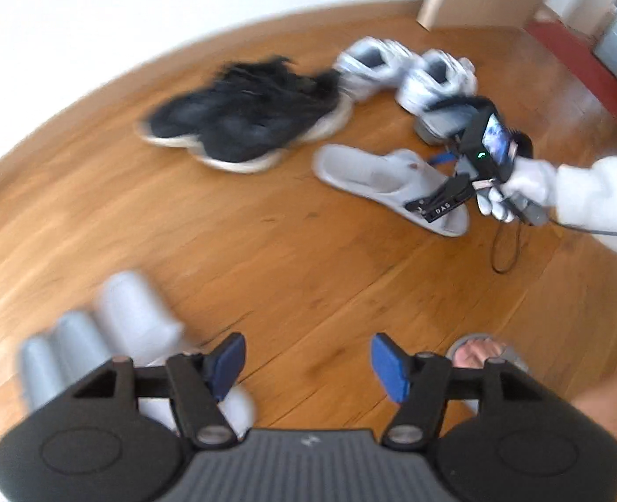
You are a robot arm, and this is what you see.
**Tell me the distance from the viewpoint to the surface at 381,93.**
62 centimetres.

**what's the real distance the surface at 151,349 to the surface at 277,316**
17 centimetres.

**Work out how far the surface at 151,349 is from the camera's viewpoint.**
36 centimetres.

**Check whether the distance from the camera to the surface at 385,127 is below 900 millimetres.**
Yep.

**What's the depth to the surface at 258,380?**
38 centimetres.

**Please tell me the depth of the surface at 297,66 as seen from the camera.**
64 centimetres.

